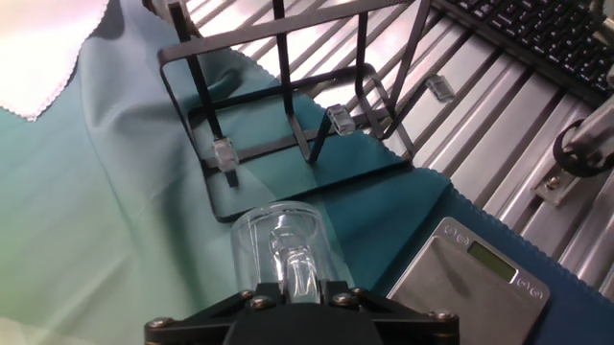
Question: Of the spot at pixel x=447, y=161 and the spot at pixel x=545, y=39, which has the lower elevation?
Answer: The spot at pixel x=447, y=161 is lower.

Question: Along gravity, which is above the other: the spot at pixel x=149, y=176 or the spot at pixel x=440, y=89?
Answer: It's the spot at pixel x=440, y=89.

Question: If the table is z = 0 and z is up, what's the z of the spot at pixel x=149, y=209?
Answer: It's 20mm up.

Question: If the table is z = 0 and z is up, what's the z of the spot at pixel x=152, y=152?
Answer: Its height is 17mm.

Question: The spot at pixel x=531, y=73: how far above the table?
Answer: It's 0mm up.

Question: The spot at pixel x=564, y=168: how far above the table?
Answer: It's 27mm up.

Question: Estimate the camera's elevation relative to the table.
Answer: The camera is at 381mm.

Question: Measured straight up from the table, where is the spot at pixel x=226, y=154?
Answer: It's 144mm up.

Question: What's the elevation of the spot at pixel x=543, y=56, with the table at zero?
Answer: Its height is 22mm.

